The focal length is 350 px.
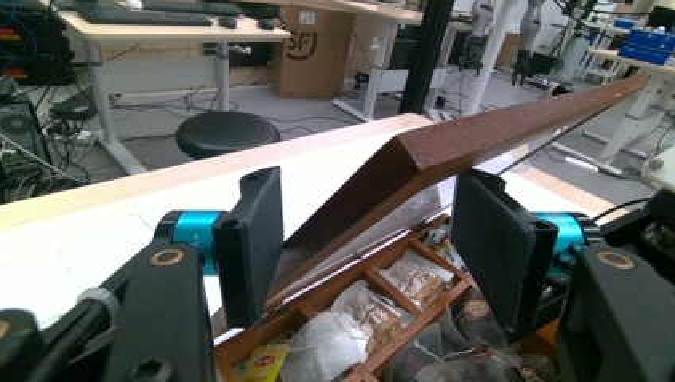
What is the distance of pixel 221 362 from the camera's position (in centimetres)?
19.5

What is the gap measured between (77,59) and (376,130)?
100.67 inches

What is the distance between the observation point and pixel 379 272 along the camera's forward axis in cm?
27.8

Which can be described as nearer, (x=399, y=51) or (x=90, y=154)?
(x=90, y=154)

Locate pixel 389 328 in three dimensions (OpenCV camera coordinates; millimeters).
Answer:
(35, 94, 236)

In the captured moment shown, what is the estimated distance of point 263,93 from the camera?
274.1 cm

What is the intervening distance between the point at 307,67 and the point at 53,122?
5.273 feet

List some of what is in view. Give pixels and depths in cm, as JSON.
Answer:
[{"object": "carton", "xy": [311, 47], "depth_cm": 252.5}, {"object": "raised lid", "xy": [493, 135], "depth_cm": 8.7}]

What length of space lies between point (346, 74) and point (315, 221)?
3.131 metres

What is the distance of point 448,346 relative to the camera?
23.4 centimetres

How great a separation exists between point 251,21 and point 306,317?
175.0 centimetres

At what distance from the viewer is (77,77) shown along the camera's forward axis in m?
2.298

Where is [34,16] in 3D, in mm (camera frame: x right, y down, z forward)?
(-1775, -1022, 2005)

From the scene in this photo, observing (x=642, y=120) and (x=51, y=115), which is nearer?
(x=51, y=115)

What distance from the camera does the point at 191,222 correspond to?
8.3 centimetres

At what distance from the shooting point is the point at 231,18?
4.986ft

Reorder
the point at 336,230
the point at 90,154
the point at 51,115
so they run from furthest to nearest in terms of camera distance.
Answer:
the point at 51,115, the point at 90,154, the point at 336,230

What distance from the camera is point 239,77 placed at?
2709mm
